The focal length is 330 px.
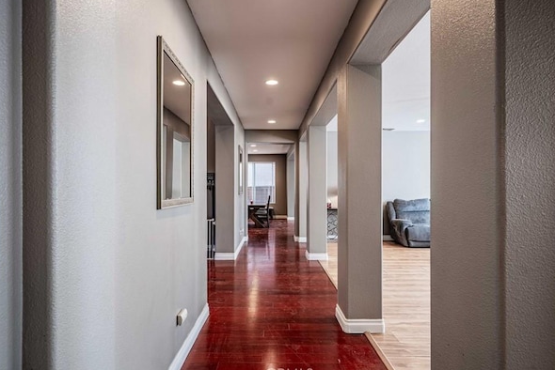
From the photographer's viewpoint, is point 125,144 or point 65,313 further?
point 125,144

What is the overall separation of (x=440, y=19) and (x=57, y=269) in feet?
4.84

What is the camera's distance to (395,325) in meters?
2.93

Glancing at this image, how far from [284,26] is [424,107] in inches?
158

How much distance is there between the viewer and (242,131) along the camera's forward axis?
7.09 meters

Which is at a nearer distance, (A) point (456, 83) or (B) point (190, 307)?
(A) point (456, 83)

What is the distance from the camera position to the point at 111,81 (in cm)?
124

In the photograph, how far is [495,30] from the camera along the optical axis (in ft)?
3.00

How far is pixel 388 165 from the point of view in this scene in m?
8.00

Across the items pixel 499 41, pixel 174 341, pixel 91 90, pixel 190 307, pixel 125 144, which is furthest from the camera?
pixel 190 307

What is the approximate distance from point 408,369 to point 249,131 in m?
6.13

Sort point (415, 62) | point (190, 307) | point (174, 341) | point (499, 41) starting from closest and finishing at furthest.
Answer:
point (499, 41), point (174, 341), point (190, 307), point (415, 62)

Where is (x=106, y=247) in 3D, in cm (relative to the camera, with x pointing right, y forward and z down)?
(-62, 119, 22)

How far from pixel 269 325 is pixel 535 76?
2630 millimetres

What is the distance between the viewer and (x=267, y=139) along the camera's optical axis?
7.72 m

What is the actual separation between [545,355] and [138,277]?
4.88 feet

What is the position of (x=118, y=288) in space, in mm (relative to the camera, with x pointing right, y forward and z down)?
(-630, 1310, 412)

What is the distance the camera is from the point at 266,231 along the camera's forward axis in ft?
30.6

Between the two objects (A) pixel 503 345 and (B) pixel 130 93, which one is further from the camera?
(B) pixel 130 93

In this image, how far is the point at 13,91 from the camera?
84cm

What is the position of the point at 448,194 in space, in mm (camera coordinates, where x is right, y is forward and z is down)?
(593, 1172, 34)

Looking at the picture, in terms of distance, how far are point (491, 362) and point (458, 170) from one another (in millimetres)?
566

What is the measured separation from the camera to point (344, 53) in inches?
111
